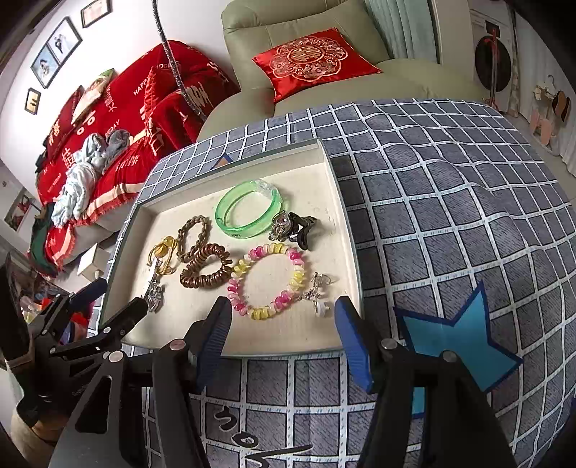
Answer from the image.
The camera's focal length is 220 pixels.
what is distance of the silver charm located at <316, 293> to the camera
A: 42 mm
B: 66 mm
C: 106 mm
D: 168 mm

D

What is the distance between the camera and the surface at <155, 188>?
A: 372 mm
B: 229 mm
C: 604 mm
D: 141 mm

A

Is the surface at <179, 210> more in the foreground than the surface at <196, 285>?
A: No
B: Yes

A

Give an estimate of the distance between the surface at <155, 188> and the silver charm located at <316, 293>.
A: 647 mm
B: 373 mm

B

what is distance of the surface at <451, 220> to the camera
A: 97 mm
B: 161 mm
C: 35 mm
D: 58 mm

B

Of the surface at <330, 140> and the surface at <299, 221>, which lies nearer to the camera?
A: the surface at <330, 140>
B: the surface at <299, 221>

B

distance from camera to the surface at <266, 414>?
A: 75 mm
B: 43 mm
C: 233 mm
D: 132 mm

D

